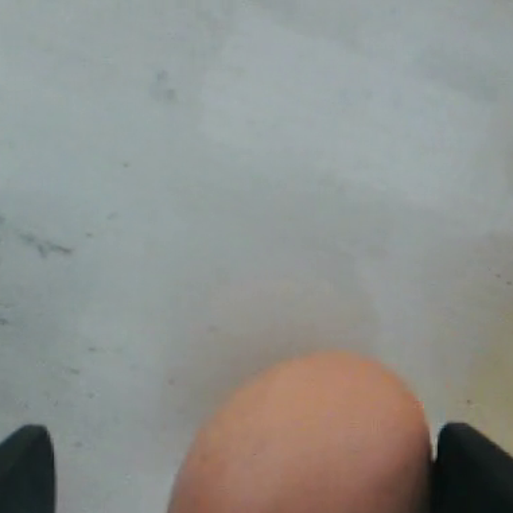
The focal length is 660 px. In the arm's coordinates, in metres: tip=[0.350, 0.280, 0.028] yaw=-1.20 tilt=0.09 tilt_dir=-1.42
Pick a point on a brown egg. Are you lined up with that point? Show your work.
Brown egg: pixel (300, 494)
Going straight down, the gripper lands at: (246, 469)
Offset right in the image ≈ 0.006 m
Offset up in the image ≈ 0.007 m (measured in the arm's xy plane; from this camera angle, the point appears below the landing spot)
Image right, in the arm's axes = (cos(yaw), sin(yaw)) = (cos(-1.20), sin(-1.20)) = (0.362, -0.932)
Image up, in the arm's axes = (-sin(yaw), cos(yaw)) = (0.932, 0.362)
Move = offset right × image right + offset up × image up = 0.006 × (0.362, -0.932) + 0.007 × (0.932, 0.362) = (0.009, -0.003) m
Goal = tip + move = (0.350, 0.280) + (0.009, -0.003) = (0.359, 0.277) m
Length of the move = √(0.009² + (-0.003)²) = 0.009 m
Lined up (within 0.02 m)? 0.009 < 0.02, so yes
